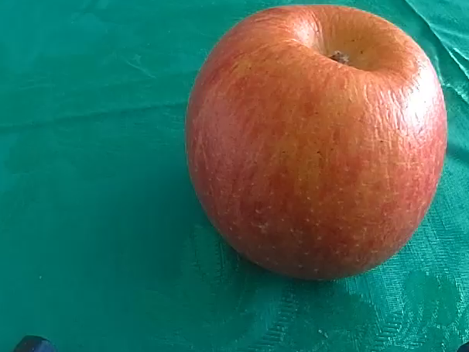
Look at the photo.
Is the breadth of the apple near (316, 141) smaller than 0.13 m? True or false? true
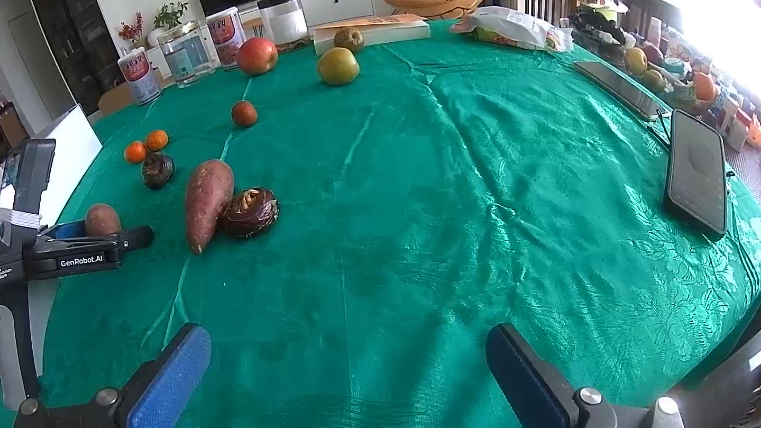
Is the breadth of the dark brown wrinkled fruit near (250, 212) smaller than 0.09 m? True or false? true
